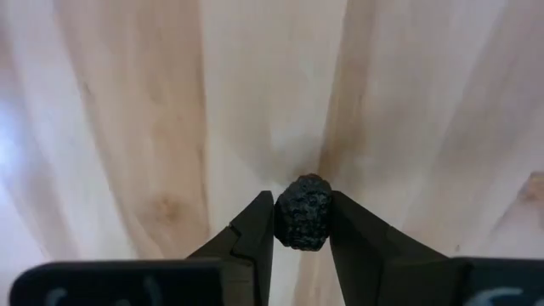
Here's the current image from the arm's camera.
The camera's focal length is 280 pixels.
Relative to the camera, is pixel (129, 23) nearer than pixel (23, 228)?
Yep.
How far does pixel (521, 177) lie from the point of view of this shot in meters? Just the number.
0.123
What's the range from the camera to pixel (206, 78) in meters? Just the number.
0.101
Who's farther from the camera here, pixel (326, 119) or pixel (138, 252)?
pixel (138, 252)
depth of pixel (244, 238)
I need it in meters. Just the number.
0.068
